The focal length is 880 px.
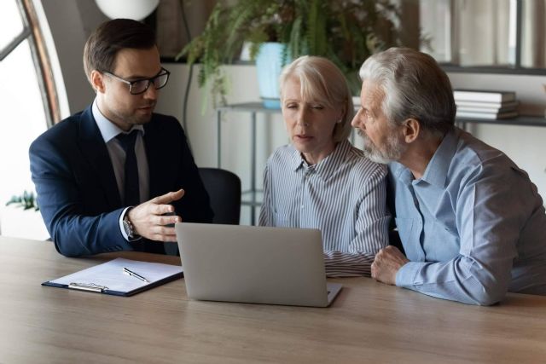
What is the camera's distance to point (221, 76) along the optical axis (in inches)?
201

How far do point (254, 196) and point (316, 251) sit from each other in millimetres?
3139

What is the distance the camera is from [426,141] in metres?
2.36

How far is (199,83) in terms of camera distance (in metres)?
4.87

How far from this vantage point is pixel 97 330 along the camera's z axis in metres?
1.98

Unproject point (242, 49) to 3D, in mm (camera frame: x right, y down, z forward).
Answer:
(-175, -769, 5090)

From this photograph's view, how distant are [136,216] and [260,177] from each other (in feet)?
9.42

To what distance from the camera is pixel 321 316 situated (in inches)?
81.0

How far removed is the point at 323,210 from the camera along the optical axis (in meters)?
2.76

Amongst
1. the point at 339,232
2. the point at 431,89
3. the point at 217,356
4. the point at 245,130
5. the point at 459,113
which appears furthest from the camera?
the point at 245,130

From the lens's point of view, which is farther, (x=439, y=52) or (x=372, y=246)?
(x=439, y=52)

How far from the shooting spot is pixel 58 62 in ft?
15.2

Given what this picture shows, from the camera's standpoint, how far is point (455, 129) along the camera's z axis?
7.75 ft

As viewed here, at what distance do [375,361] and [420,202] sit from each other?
746mm

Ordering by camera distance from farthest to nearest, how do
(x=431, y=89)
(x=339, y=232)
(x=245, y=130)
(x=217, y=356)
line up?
(x=245, y=130) → (x=339, y=232) → (x=431, y=89) → (x=217, y=356)

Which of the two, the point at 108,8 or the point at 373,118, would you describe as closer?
the point at 373,118

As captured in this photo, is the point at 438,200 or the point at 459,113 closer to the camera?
the point at 438,200

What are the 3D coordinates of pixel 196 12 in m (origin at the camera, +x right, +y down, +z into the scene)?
(-0.46, -1.02, 5.28)

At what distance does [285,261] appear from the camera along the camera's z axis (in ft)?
6.81

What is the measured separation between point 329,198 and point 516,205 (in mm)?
715

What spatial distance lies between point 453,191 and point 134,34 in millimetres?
1132

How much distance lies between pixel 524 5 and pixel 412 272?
2.61 m

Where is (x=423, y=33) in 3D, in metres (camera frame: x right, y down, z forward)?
(0.81, -0.80, 4.72)
